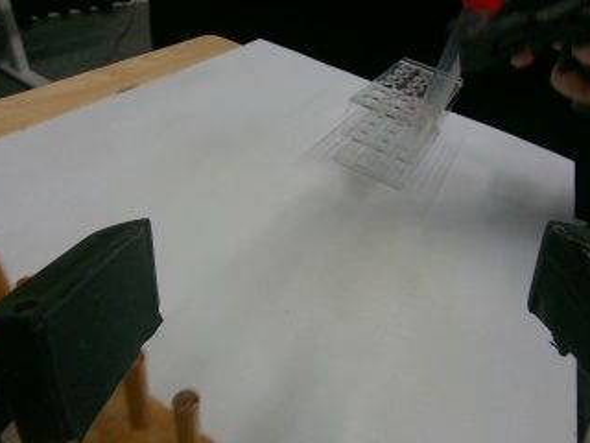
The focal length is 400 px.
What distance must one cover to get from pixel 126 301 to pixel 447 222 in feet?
1.15

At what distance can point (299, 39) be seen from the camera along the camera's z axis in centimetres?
118.8

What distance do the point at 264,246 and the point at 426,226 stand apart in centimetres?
15.6

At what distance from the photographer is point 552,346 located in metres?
0.29

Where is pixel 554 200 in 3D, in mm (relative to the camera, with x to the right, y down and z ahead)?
(290, -24, 438)

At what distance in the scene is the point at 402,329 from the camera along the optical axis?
0.28 meters

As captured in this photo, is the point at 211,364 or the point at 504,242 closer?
the point at 211,364

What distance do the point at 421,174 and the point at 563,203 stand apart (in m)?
0.17

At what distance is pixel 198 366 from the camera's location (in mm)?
238

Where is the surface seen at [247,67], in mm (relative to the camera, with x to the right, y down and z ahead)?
(-66, -217, 565)

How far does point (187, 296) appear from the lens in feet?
0.90

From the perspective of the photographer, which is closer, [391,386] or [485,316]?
[391,386]

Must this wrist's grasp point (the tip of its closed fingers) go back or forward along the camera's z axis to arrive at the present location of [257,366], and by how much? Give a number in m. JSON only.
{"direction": "forward", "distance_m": 0.130}

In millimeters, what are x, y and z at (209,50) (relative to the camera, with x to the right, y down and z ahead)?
(-135, -269, 635)

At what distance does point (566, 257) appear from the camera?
0.243 feet

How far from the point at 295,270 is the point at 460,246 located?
156 mm

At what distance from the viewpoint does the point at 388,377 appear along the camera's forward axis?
0.824 feet

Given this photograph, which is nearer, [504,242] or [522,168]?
[504,242]

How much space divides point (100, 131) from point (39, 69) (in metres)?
1.72

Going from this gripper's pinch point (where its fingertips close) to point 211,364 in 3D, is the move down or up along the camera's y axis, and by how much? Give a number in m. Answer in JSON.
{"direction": "down", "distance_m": 0.078}

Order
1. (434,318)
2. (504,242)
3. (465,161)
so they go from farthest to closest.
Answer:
(465,161), (504,242), (434,318)

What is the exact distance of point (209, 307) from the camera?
0.27m

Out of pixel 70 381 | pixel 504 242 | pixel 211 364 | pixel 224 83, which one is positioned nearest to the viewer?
pixel 70 381

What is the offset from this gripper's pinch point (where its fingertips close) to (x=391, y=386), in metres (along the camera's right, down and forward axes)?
(0.048, 0.095, 0.133)

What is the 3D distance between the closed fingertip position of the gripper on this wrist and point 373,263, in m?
0.22

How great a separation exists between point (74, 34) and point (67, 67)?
0.40 metres

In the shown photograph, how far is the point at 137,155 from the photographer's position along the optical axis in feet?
1.24
